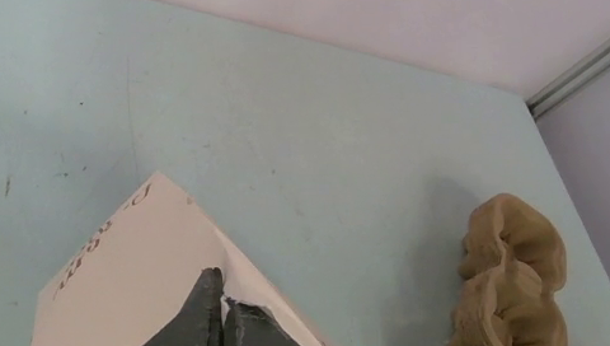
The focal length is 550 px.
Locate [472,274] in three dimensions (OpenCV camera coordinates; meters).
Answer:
(0.182, 0.113, 0.625)

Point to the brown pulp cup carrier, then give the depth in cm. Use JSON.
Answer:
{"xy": [515, 279], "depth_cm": 57.6}

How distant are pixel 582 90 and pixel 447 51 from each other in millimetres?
270

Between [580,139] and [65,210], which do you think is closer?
[65,210]

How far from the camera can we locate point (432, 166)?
739 mm

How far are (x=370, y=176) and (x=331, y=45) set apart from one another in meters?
0.21

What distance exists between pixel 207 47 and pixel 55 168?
0.25 m

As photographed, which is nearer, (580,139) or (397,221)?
(397,221)

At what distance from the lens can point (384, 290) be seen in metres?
0.58

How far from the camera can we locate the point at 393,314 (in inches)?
22.20

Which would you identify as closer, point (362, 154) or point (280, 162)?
point (280, 162)

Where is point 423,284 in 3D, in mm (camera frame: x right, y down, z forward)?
(128, 123, 612)

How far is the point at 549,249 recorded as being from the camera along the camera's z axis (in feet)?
2.12

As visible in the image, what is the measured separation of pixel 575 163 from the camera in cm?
94.8

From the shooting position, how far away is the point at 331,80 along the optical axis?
2.366 ft

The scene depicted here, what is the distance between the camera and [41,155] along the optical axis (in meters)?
0.45

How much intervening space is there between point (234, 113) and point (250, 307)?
50.0 cm

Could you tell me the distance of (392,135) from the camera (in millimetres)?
726
